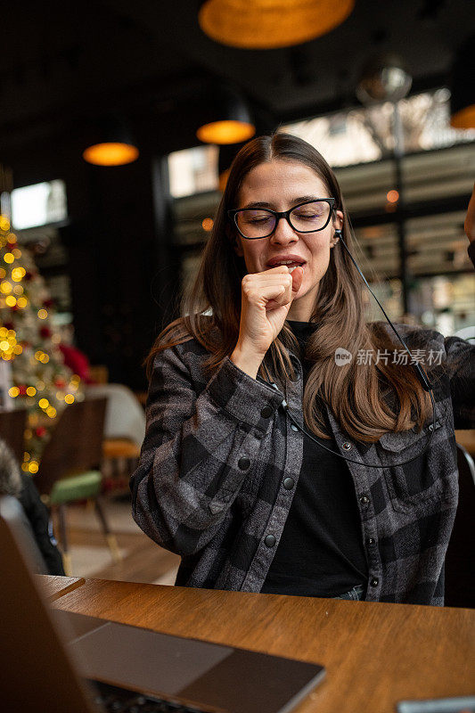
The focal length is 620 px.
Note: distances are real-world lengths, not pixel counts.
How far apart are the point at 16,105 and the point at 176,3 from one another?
3.53m

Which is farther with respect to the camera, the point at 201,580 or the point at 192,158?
the point at 192,158

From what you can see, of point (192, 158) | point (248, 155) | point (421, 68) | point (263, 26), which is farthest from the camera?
point (192, 158)

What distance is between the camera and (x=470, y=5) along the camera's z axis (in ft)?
16.2

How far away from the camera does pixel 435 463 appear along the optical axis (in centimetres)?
113

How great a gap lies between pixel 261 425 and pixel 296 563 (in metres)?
0.27

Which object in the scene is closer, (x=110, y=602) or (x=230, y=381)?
(x=110, y=602)

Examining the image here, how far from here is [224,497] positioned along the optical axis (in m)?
0.98

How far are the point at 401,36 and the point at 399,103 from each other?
1.09 metres

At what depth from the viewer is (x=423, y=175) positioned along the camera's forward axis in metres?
6.48

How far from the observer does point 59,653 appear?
40 centimetres

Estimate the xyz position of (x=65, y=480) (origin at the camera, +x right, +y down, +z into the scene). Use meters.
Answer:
(-0.98, 0.71, 3.52)

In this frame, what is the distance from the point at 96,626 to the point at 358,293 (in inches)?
32.5

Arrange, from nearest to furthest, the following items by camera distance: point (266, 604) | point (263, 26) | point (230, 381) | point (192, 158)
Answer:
point (266, 604)
point (230, 381)
point (263, 26)
point (192, 158)

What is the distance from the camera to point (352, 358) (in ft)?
3.84

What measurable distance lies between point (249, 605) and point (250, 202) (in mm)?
699

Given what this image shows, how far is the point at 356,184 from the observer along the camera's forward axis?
6.75 meters

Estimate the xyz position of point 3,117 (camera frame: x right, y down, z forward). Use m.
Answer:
(-2.93, -2.99, 7.73)

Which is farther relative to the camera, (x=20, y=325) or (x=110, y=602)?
(x=20, y=325)

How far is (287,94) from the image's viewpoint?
6727 millimetres

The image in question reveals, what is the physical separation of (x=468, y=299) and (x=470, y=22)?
276cm

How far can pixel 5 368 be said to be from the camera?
358 cm

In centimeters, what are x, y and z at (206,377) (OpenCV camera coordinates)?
(-6, 4, 114)
